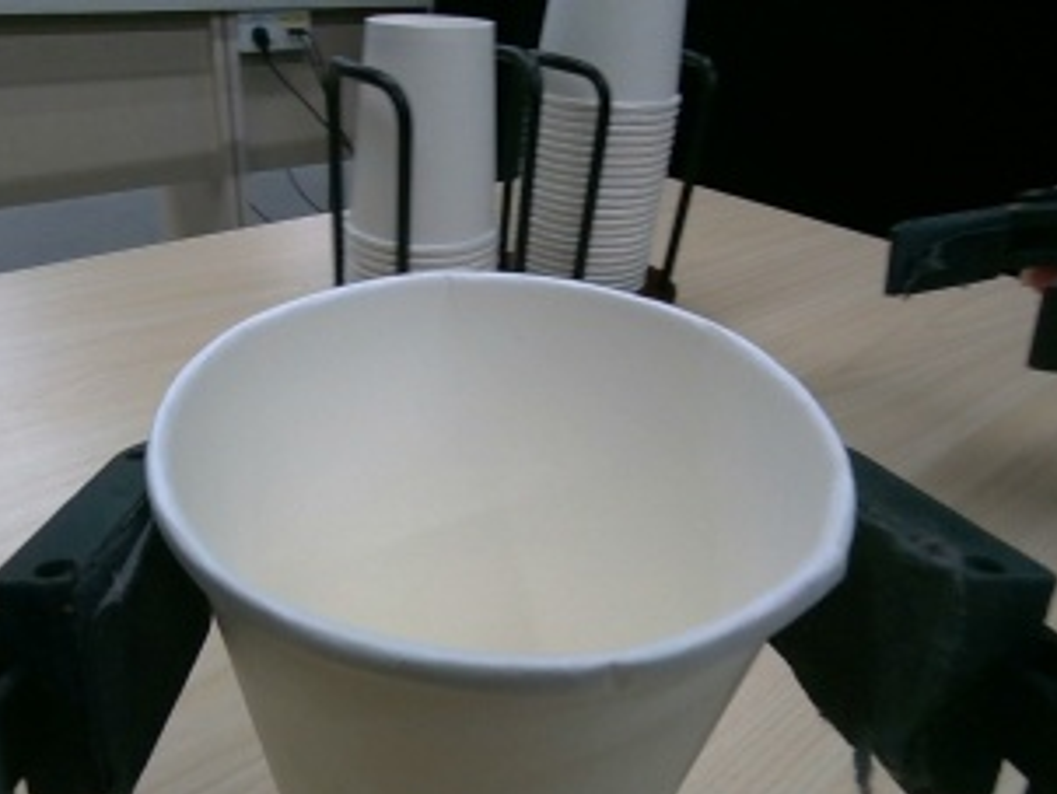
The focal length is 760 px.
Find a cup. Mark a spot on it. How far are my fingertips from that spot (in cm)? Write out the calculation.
Where the fingertips would meet: pixel (484, 470), depth ~ 11.4 cm
Cup: pixel (498, 480), depth ~ 10.5 cm
Forward = object depth - fingertip depth = 10.5 - 11.4 = -0.9 cm
Right of the fingertips ~ 0.1 cm
Down from the fingertips ~ 0.1 cm
Straight-line distance = sqrt(forward**2 + right**2 + down**2) = sqrt((-0.9)**2 + 0.1**2 + 0.1**2) = 0.9 cm
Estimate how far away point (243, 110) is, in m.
1.676
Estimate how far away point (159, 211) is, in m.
2.047
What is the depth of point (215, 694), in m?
0.202
